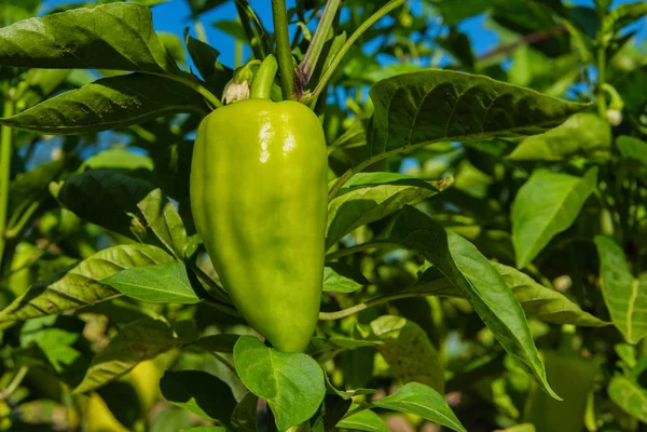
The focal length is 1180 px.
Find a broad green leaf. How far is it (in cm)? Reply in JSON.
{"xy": [455, 111], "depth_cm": 49.1}
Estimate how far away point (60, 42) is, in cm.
50.0
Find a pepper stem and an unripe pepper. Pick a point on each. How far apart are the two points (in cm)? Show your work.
Pepper stem: at (264, 79), depth ≈ 51.2 cm
Unripe pepper: at (264, 212), depth ≈ 49.4 cm
Gap across the image ≈ 5.8 cm
Depth gap = 51.2 - 49.4 = 1.8 cm
Distance = √(gap across the image² + depth gap²) = √(5.8² + 1.8²) = 6.1 cm
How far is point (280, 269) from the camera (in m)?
0.51
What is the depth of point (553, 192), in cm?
73.4
